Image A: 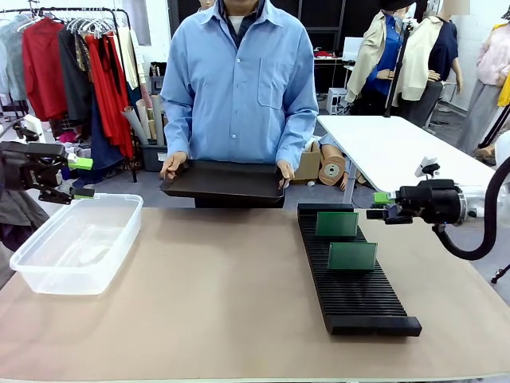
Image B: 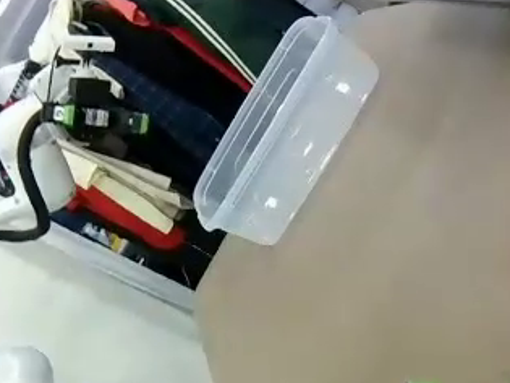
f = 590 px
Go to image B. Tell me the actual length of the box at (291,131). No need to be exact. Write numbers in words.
Thirty centimetres
